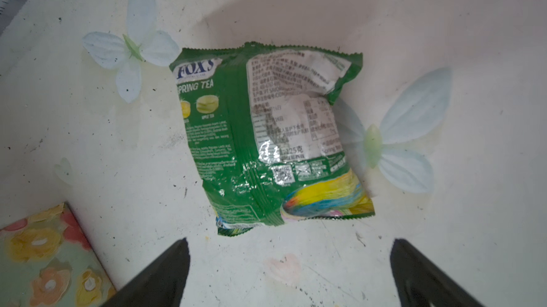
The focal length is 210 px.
Give me the range from the camera to the green packet. Answer in metres.

Around 0.111 meters.

Give the two-axis move, ignoring depth, that centers the gripper on the green packet. Answer in metres.

Move the gripper 0.016 meters left and 0.055 meters up.

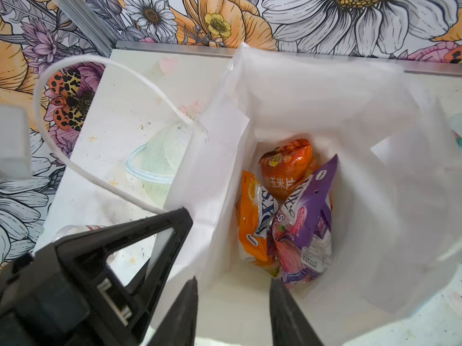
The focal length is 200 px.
Give me the range from the camera to the orange packet at (288, 164). Answer in metres.

Around 0.274 meters.

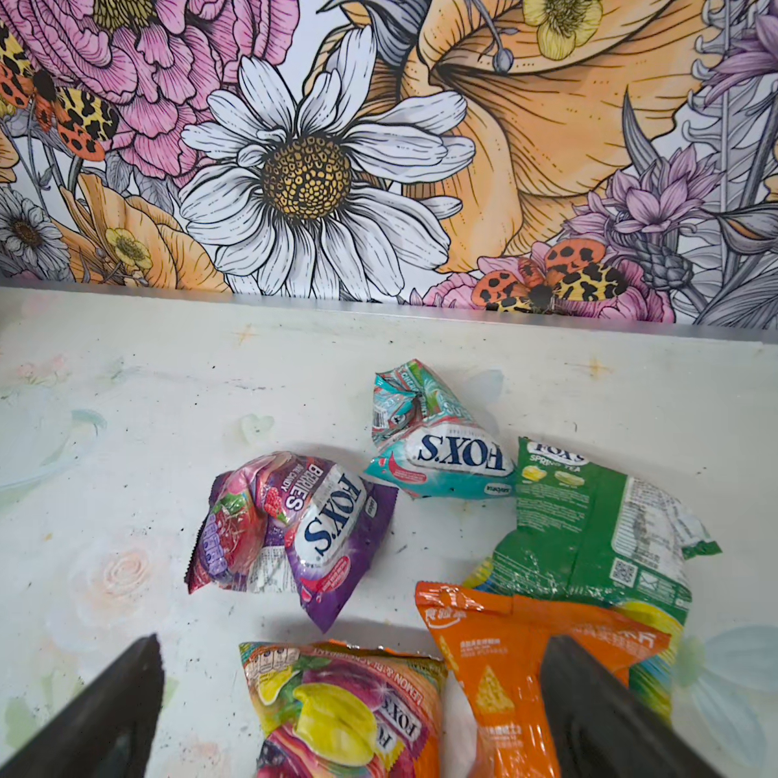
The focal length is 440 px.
Give me the range from the camera to the teal packet at (439, 458). Answer in metres.

Around 0.305 meters.

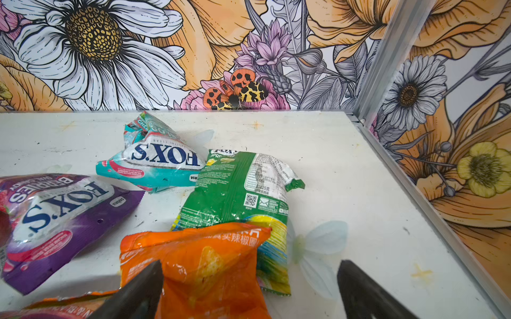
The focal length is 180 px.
Give me the range from the camera to the orange packet at (208, 258). Answer in metres.

Around 0.116 meters.

